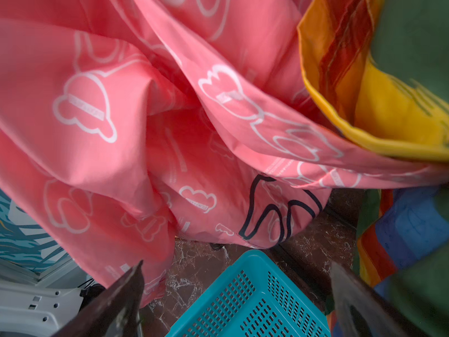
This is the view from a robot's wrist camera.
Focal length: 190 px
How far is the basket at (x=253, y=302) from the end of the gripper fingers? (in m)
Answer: 0.390
